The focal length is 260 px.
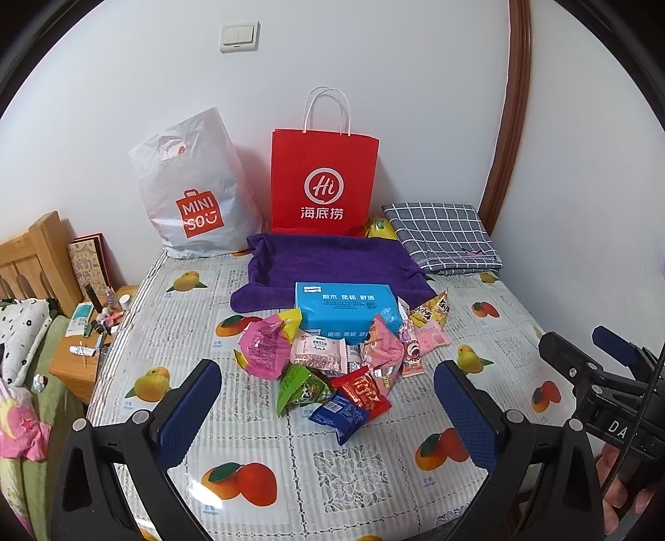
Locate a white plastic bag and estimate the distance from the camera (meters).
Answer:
(195, 196), 0.440 meters

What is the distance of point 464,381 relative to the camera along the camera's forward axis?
0.278 ft

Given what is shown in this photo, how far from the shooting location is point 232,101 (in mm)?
442

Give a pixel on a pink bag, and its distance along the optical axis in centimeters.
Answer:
[266,348], 30.5 centimeters

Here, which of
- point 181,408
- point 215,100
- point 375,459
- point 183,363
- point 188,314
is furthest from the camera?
point 215,100

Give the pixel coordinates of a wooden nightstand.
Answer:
(73, 370)

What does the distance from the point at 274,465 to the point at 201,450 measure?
8.6 centimetres

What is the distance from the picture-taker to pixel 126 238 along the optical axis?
0.59m

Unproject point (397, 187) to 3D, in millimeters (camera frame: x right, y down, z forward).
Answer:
(199, -286, 663)

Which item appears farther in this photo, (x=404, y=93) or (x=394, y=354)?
(x=404, y=93)

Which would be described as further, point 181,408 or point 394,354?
point 394,354

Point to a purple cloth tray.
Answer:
(328,262)

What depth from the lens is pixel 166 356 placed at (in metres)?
0.32

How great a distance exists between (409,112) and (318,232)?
16.15 inches

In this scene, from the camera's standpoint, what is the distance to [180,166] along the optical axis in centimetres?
37.9

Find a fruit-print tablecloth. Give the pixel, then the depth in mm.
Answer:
(249, 454), 234 mm

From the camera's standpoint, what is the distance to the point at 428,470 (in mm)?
229

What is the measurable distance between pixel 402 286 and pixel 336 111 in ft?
1.44

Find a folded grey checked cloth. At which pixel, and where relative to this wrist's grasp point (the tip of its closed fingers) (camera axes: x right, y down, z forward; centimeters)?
(443, 235), offset (32.4, -18.3, 51.8)

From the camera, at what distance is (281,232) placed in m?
0.58

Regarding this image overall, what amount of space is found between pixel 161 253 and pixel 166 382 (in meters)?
0.38

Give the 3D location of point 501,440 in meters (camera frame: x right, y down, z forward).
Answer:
(0.054, 0.047, 0.055)

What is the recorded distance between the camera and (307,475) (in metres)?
0.22
